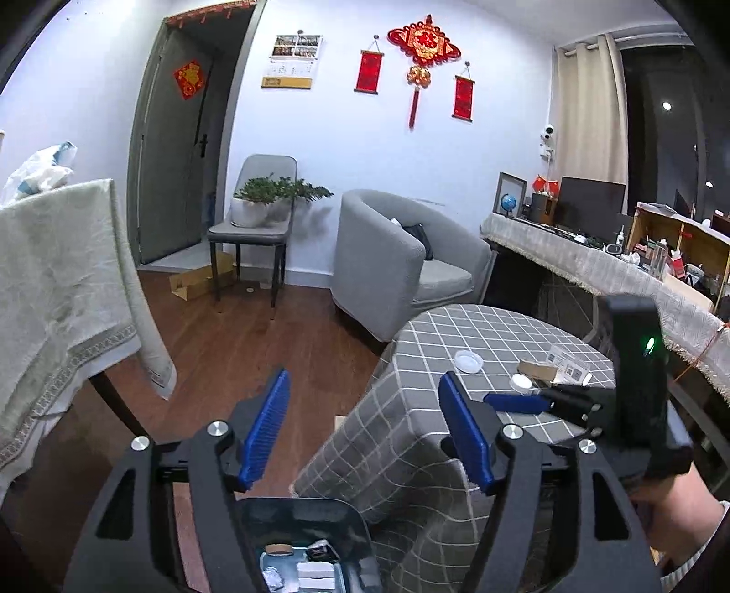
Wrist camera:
I'd like to know which is nearer the camera: the surface at (502, 411) or the surface at (341, 62).
Answer: The surface at (502, 411).
I'd like to know which is nearer the camera: the surface at (306, 453) or the surface at (268, 236).
Answer: The surface at (306, 453).
I'd like to know which is nearer the camera: the surface at (317, 172) or the surface at (419, 270).
Answer: The surface at (419, 270).
How far away from the viewer does the surface at (267, 442) sit, in m?
Answer: Approximately 0.091 metres.
